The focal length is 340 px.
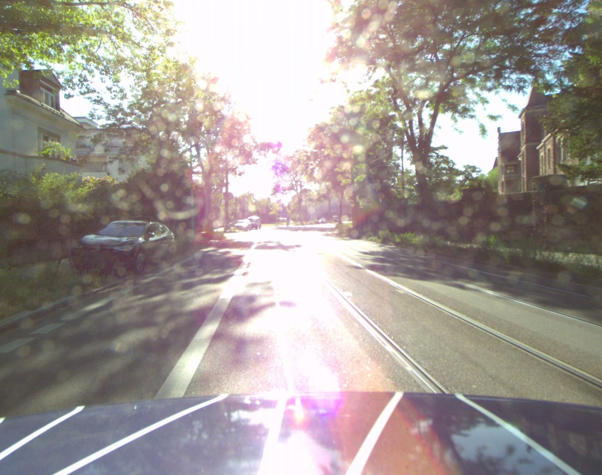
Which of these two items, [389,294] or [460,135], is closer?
[389,294]

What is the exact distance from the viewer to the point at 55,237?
1276 cm

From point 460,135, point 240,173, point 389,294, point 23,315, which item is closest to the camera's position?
point 23,315

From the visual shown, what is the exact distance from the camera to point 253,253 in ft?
53.5

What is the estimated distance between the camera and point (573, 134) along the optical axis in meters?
15.7

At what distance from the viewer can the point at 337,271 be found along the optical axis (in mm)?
10607

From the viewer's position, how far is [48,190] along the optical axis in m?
16.9

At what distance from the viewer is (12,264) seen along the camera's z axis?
10.4 metres

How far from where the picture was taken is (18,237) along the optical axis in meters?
11.6

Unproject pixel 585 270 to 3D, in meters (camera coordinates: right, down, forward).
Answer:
(6.58, 0.74, 8.31)

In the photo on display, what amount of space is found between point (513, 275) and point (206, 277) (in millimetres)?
8683

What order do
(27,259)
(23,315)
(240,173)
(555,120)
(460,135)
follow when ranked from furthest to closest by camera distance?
(240,173) → (460,135) → (555,120) → (27,259) → (23,315)

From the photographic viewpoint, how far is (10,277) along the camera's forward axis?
7474 mm

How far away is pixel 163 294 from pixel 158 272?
3.78 meters

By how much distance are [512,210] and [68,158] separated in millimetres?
23763

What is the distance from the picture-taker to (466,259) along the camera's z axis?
40.2 feet

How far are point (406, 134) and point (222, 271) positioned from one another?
10352 mm

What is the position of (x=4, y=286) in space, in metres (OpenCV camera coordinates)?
(-5.65, 0.93, 6.21)

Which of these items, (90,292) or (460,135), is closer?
(90,292)

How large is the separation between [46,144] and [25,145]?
2199 millimetres

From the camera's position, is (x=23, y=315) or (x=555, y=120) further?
(x=555, y=120)

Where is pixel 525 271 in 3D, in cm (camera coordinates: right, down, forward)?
(601, 88, 954)

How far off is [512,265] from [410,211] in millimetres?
15919
